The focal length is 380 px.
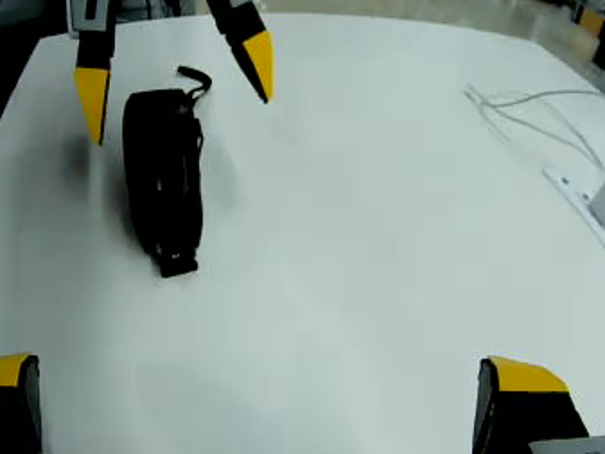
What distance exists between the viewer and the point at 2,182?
0.791 feet

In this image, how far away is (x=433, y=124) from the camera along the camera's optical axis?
373 mm

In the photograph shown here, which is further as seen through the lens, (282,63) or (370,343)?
(282,63)

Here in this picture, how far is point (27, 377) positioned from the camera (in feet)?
0.278

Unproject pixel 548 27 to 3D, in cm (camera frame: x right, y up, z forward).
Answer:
(293.2, 211.9, 326.0)

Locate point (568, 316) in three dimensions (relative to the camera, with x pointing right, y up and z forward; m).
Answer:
(0.207, -0.077, 0.238)

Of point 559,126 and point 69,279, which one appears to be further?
point 559,126

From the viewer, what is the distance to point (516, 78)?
1.698 feet

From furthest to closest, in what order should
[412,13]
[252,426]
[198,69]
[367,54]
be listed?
[412,13] → [367,54] → [198,69] → [252,426]

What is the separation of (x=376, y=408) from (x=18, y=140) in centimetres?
36.1

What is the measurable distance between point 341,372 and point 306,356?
2.2 cm

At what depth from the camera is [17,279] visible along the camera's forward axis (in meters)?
0.194

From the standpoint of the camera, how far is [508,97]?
1.497 feet

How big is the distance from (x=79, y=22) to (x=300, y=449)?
0.266 metres

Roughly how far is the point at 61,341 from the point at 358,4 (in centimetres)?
305.2

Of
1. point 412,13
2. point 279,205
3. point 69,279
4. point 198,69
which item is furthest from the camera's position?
point 412,13

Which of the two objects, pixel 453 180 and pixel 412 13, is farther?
pixel 412 13

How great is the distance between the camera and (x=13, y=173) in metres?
0.249

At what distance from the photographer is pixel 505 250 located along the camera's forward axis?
271 millimetres

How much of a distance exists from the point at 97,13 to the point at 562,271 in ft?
1.273

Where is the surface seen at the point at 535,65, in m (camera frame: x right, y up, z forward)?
(0.464, 0.289, 0.587)

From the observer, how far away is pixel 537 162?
1.179 feet

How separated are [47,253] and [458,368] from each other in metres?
0.271
